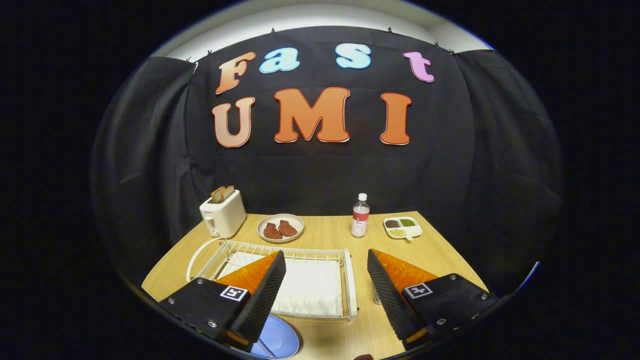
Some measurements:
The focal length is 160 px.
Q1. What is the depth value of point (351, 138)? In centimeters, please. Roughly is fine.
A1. 71

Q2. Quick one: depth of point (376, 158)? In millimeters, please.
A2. 733

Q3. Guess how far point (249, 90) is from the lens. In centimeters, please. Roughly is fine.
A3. 63

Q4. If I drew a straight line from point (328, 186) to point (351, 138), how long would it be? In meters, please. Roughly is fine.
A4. 0.29

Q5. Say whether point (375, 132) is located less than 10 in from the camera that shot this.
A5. no

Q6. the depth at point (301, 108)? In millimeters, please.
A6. 662

